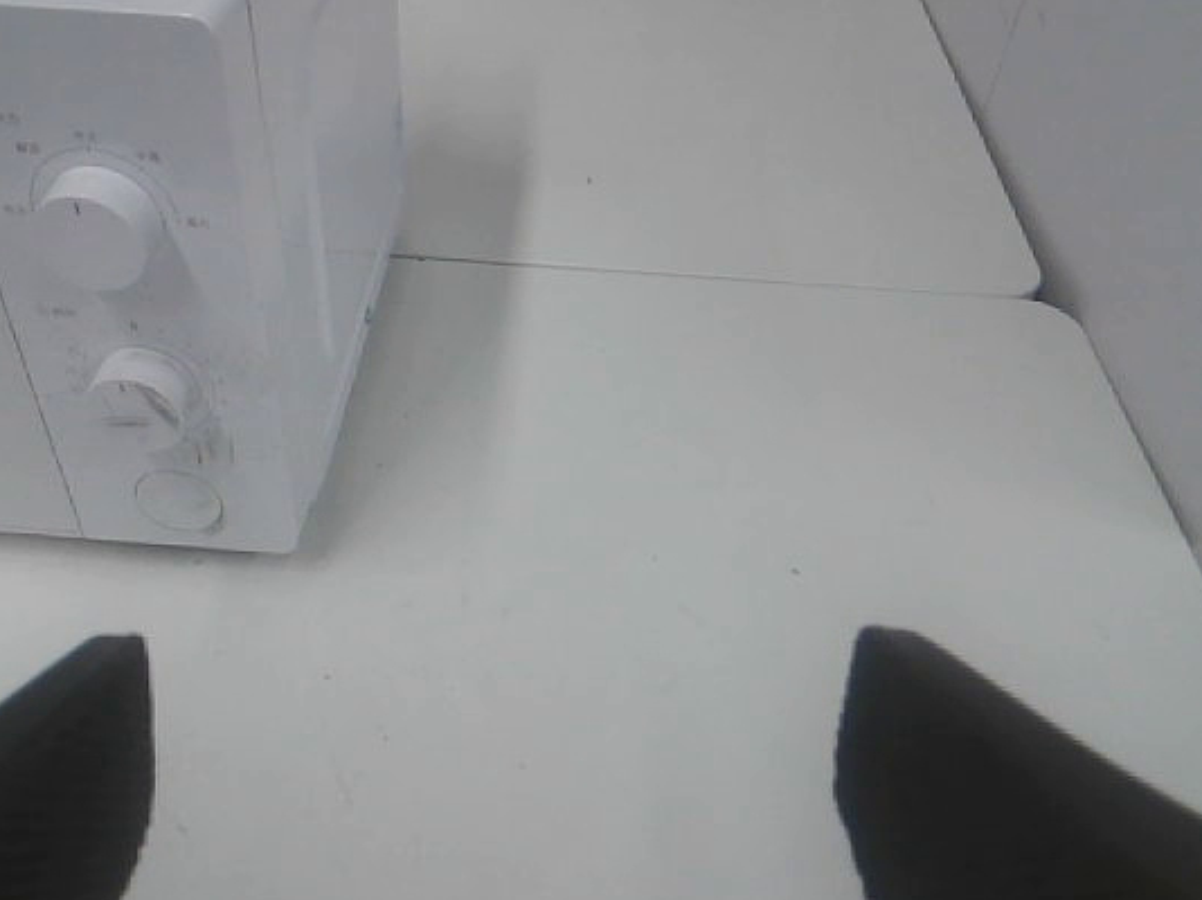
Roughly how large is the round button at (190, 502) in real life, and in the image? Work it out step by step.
True size ~ 3.5 cm
Opposite edges: (135, 492), (221, 509)
Size in pixels = sqrt((221 - 135)**2 + (509 - 492)**2) = 88 px
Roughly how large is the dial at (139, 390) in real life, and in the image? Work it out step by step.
True size ~ 4.0 cm
Opposite edges: (101, 364), (196, 429)
Size in pixels = sqrt((196 - 101)**2 + (429 - 364)**2) = 115 px
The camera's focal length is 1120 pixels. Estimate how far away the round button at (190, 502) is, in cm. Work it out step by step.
Distance from the camera = focal length * true size / size in pixels = 1120 * 3.5 / 88 = 44.5 cm
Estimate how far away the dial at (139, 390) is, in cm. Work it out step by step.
Distance from the camera = focal length * true size / size in pixels = 1120 * 4.0 / 115 = 39.0 cm
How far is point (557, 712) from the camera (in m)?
0.45
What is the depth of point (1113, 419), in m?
0.58
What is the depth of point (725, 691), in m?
0.46
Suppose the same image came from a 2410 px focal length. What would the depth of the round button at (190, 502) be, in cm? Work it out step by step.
Distance from the camera = focal length * true size / size in pixels = 2410 * 3.5 / 88 = 95.9 cm
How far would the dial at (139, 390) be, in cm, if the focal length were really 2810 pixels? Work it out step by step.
Distance from the camera = focal length * true size / size in pixels = 2810 * 4.0 / 115 = 97.7 cm
